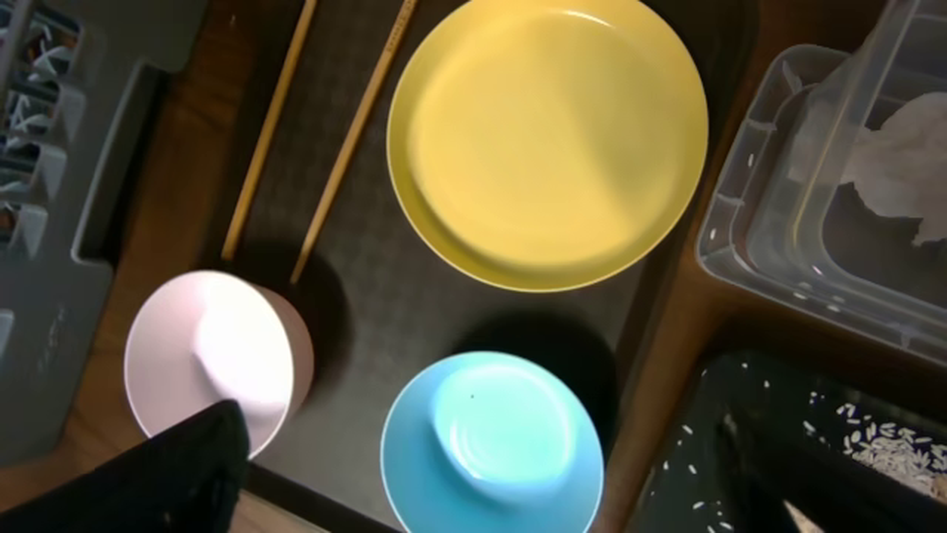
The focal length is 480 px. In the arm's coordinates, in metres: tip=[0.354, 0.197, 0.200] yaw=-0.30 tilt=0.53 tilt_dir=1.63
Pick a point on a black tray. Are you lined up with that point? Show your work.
Black tray: pixel (395, 311)
Going straight down, the gripper lands at: (537, 342)
Error right in the picture: about -0.091 m
Error up in the picture: about 0.018 m
Picture right, in the arm's axes = (cos(yaw), sin(yaw)) = (cos(-0.30), sin(-0.30)) = (0.955, -0.296)
Picture up, in the arm's axes = (-sin(yaw), cos(yaw)) = (0.296, 0.955)
Move = error right * picture right + error up * picture up = -0.091 * (0.955, -0.296) + 0.018 * (0.296, 0.955) = (-0.082, 0.044) m
New position = tip + move = (0.354, 0.197) + (-0.082, 0.044) = (0.272, 0.241) m
Length of the move = sqrt((-0.082)^2 + 0.044^2) = 0.093 m
Lined up (within 0.02 m)? 0.093 >= 0.02, so no
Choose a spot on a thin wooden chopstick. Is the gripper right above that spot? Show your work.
Thin wooden chopstick: pixel (311, 236)
Going straight down, the gripper lands at: (537, 342)
Error right in the picture: about -0.152 m
Error up in the picture: about 0.068 m
Picture right, in the arm's axes = (cos(yaw), sin(yaw)) = (cos(-0.30), sin(-0.30)) = (0.955, -0.296)
Picture up, in the arm's axes = (-sin(yaw), cos(yaw)) = (0.296, 0.955)
Move = error right * picture right + error up * picture up = -0.152 * (0.955, -0.296) + 0.068 * (0.296, 0.955) = (-0.125, 0.110) m
New position = tip + move = (0.354, 0.197) + (-0.125, 0.110) = (0.229, 0.307) m
Length of the move = sqrt((-0.125)^2 + 0.110^2) = 0.167 m
Lined up (within 0.02 m)? 0.167 >= 0.02, so no
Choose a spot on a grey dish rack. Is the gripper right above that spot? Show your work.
Grey dish rack: pixel (91, 49)
Going straight down, the gripper lands at: (537, 342)
Error right in the picture: about -0.266 m
Error up in the picture: about 0.177 m
Picture right, in the arm's axes = (cos(yaw), sin(yaw)) = (cos(-0.30), sin(-0.30)) = (0.955, -0.296)
Picture up, in the arm's axes = (-sin(yaw), cos(yaw)) = (0.296, 0.955)
Move = error right * picture right + error up * picture up = -0.266 * (0.955, -0.296) + 0.177 * (0.296, 0.955) = (-0.202, 0.248) m
New position = tip + move = (0.354, 0.197) + (-0.202, 0.248) = (0.152, 0.445) m
Length of the move = sqrt((-0.202)^2 + 0.248^2) = 0.320 m
Lined up (within 0.02 m)? 0.320 >= 0.02, so no
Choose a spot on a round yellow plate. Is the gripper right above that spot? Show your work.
Round yellow plate: pixel (548, 120)
Going straight down, the gripper lands at: (537, 342)
Error right in the picture: about 0.008 m
Error up in the picture: about 0.137 m
Picture right, in the arm's axes = (cos(yaw), sin(yaw)) = (cos(-0.30), sin(-0.30)) = (0.955, -0.296)
Picture up, in the arm's axes = (-sin(yaw), cos(yaw)) = (0.296, 0.955)
Move = error right * picture right + error up * picture up = 0.008 * (0.955, -0.296) + 0.137 * (0.296, 0.955) = (0.048, 0.128) m
New position = tip + move = (0.354, 0.197) + (0.048, 0.128) = (0.402, 0.325) m
Length of the move = sqrt(0.048^2 + 0.128^2) = 0.137 m
Lined up (within 0.02 m)? 0.137 >= 0.02, so no
